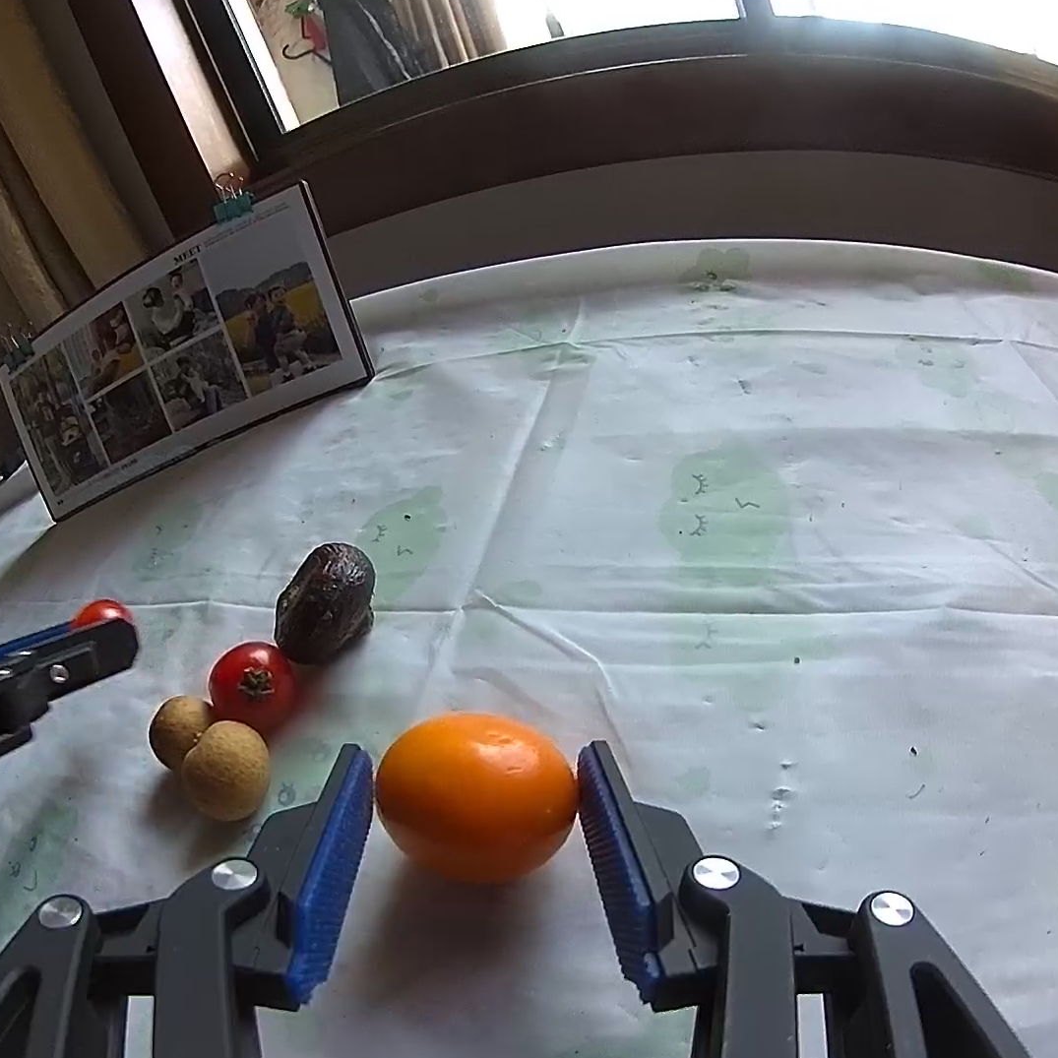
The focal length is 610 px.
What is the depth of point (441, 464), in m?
0.260
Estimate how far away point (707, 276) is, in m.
0.320
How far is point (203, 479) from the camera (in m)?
0.342
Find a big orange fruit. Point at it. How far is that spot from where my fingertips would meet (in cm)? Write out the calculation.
Where the fingertips would meet: at (480, 770), depth ≈ 12.9 cm
Big orange fruit: at (476, 794), depth ≈ 10.7 cm
Forward = object depth - fingertip depth = 10.7 - 12.9 = -2.2 cm
Right of the fingertips ≈ -0.1 cm
Down from the fingertips ≈ -0.2 cm
Straight-line distance = √(forward² + right² + down²) = √((-2.2)² + (-0.1)² + (-0.2)²) = 2.2 cm
